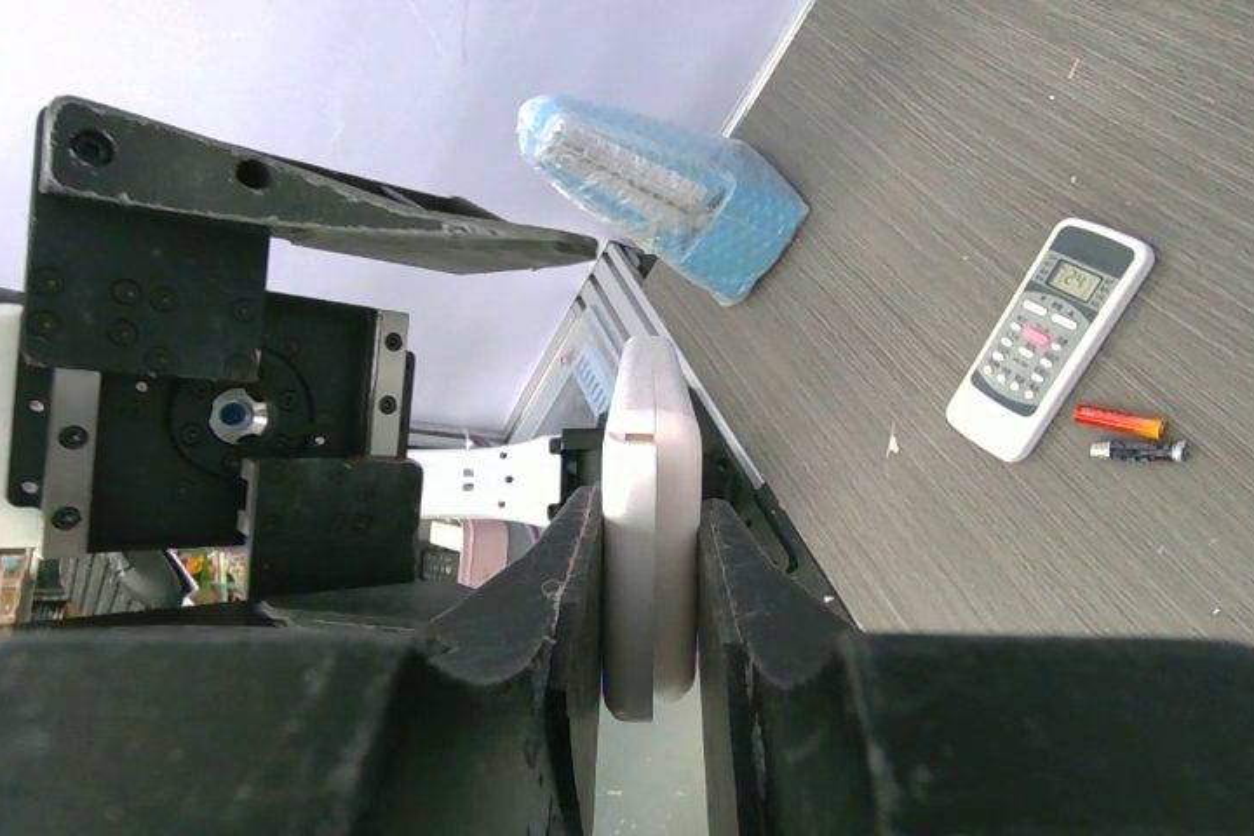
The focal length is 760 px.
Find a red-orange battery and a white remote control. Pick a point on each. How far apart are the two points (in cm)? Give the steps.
Red-orange battery: at (1145, 425), depth ~ 37.5 cm
White remote control: at (1092, 265), depth ~ 39.6 cm
Gap across the image ~ 8.6 cm
Depth gap = 39.6 - 37.5 = 2.1 cm
Distance = sqrt(gap across the image**2 + depth gap**2) = sqrt(8.6**2 + 2.1**2) = 8.9 cm
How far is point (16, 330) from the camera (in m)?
0.179
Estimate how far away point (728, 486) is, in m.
0.592
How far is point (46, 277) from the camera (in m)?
0.171
